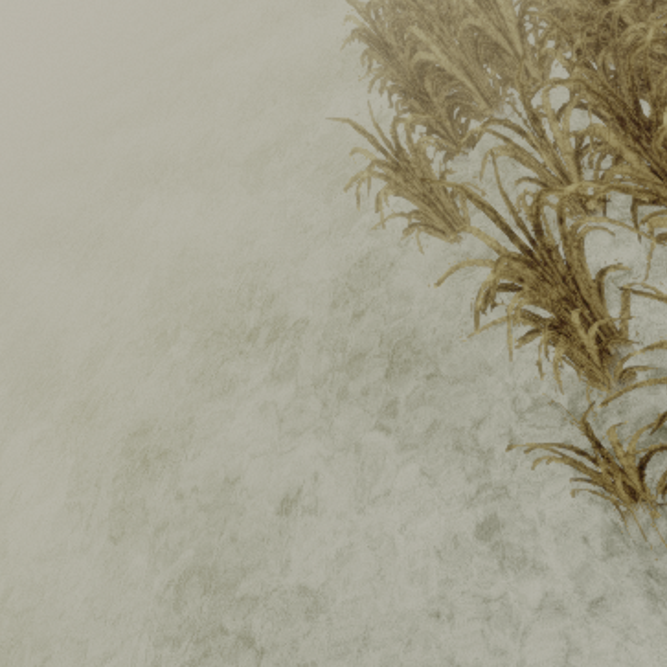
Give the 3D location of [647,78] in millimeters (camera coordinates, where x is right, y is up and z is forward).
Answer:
(1695, 1407, 3217)

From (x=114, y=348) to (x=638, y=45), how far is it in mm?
8585

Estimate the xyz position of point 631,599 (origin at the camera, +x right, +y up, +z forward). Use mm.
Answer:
(1580, -1401, 3544)

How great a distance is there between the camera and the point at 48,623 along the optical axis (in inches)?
265

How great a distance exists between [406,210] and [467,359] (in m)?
2.27

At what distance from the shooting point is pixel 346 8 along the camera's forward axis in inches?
454

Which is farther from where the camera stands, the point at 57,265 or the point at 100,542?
the point at 57,265

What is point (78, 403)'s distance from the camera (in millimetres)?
9373

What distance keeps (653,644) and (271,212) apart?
22.4 feet

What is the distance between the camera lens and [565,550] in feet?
12.7

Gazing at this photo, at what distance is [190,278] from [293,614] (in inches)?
226

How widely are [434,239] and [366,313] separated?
1.03 m

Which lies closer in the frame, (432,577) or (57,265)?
(432,577)

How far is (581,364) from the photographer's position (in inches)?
141

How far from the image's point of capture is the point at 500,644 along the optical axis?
383 cm

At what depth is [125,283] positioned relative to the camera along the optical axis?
10.9 meters

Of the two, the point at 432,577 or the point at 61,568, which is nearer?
the point at 432,577

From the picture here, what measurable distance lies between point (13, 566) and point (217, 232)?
556cm

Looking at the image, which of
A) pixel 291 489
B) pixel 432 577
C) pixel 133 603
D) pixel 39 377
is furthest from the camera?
pixel 39 377

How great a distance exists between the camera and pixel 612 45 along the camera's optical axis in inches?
158

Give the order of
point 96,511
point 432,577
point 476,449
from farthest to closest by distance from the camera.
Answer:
point 96,511, point 476,449, point 432,577
